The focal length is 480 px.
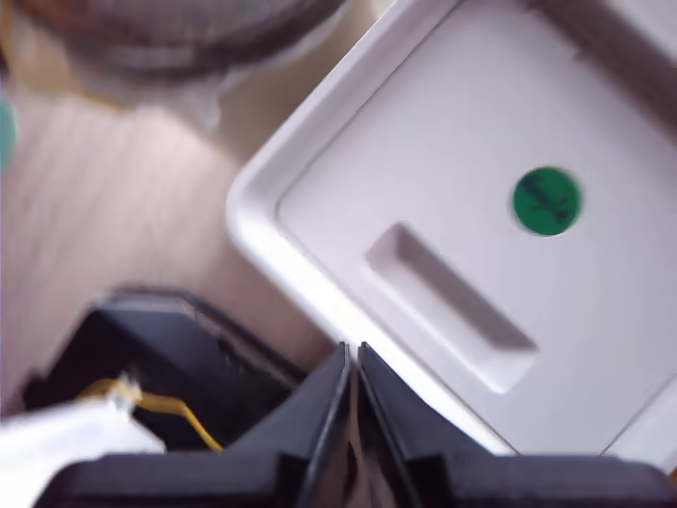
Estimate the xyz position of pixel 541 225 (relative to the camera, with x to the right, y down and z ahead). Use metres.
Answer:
(0.101, -0.014, 0.248)

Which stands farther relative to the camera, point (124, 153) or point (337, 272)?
point (124, 153)

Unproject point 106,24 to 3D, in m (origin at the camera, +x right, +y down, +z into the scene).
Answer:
(-0.138, -0.133, 0.281)

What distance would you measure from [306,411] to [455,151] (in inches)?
7.62

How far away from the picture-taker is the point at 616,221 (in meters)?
0.245

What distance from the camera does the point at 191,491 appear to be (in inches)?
2.06

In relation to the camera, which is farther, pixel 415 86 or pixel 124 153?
pixel 124 153

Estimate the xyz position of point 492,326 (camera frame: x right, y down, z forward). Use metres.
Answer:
(0.078, 0.038, 0.254)

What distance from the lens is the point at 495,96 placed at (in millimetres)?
251

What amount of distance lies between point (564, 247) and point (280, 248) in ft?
0.477

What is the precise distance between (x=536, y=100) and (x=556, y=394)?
151mm

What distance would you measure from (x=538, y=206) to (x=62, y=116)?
0.357 m

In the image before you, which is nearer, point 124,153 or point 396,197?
point 396,197

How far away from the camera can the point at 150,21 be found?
27.3 cm

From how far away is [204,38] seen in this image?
285 millimetres

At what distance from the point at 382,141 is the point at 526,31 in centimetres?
9.2

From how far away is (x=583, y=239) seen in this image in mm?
247

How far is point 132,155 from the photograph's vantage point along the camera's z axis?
38.1cm

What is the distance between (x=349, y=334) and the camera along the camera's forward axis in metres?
0.239

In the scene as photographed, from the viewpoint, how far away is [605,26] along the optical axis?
0.784ft

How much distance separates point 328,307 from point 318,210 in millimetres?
54
